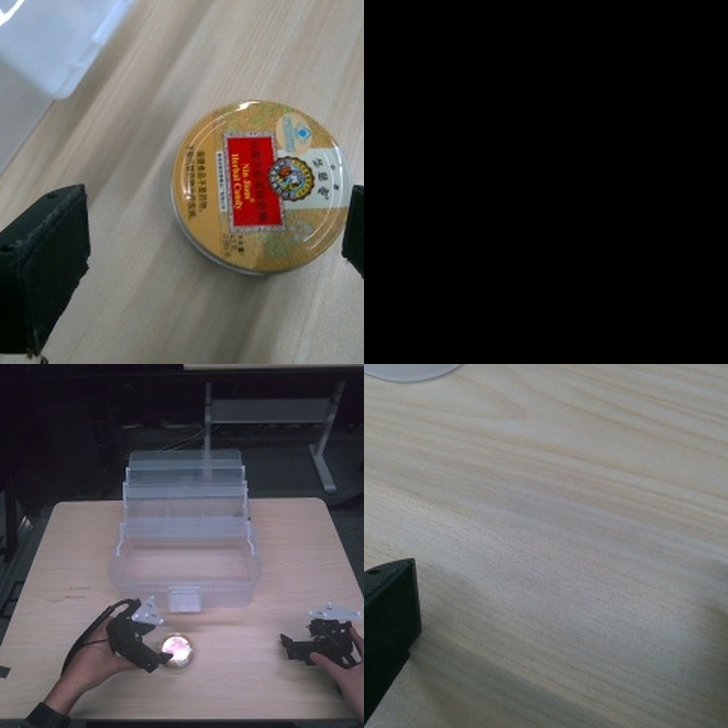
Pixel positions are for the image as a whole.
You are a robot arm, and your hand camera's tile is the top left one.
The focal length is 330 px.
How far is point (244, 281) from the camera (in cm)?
13.9
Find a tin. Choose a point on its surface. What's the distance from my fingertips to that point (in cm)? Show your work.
Where the fingertips would meet: at (216, 203), depth: about 11.4 cm
Tin: at (261, 182), depth: about 12.7 cm
Ahead = object depth - fingertip depth = 12.7 - 11.4 = 1.3 cm
Right of the fingertips: about 1.9 cm
Down from the fingertips: about -0.7 cm
Straight-line distance = sqrt(ahead^2 + right^2 + down^2) = sqrt(1.3^2 + 1.9^2 + (-0.7)^2) = 2.4 cm
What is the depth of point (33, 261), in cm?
6.6
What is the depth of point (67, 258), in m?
0.08
